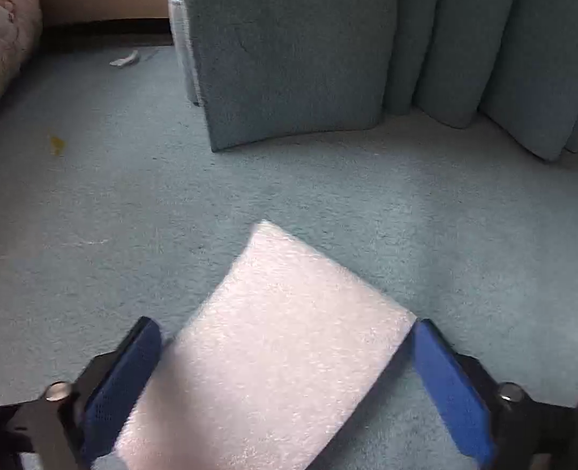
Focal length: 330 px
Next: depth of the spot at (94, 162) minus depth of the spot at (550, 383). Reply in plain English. The gap is 0.08 metres.
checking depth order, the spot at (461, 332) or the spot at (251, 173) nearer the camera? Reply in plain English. The closer one is the spot at (461, 332).
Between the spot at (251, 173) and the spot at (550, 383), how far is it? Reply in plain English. Somewhere around 0.18 metres.
